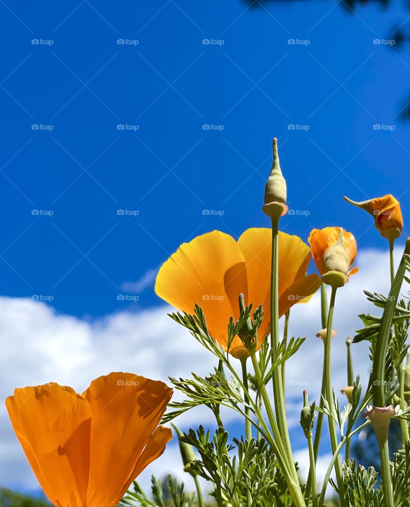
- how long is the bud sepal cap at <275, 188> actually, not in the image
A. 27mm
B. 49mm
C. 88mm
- A. 27mm
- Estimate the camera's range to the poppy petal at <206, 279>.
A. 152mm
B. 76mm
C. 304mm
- C. 304mm
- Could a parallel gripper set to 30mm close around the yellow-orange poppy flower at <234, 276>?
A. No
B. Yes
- A. No
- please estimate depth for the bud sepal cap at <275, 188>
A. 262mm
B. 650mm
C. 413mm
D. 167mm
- A. 262mm
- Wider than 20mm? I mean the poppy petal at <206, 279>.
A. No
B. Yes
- B. Yes
